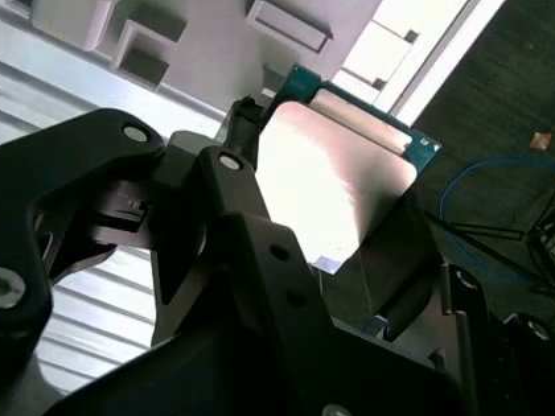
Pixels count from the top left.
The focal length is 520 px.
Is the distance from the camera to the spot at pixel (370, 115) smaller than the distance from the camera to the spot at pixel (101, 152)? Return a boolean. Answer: False
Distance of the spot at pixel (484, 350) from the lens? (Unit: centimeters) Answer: 9 cm.
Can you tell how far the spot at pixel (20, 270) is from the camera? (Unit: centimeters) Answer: 7 cm.
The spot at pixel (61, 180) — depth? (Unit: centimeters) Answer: 9 cm.
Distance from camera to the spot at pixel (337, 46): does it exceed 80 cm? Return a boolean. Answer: False
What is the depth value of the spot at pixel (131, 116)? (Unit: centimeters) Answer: 11 cm.
